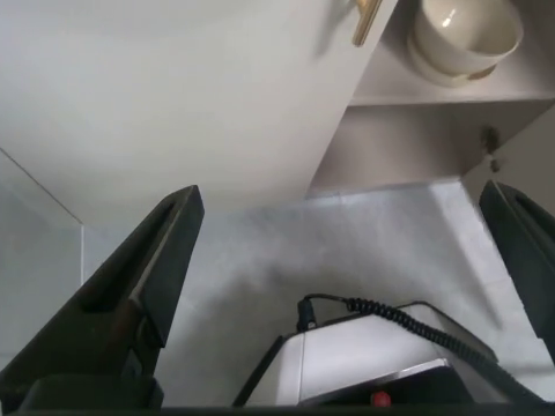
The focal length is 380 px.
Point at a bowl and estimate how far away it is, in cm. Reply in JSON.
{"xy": [464, 34], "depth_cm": 58.8}
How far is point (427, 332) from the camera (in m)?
0.589
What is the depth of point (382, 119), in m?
0.861
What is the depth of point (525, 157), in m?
0.710
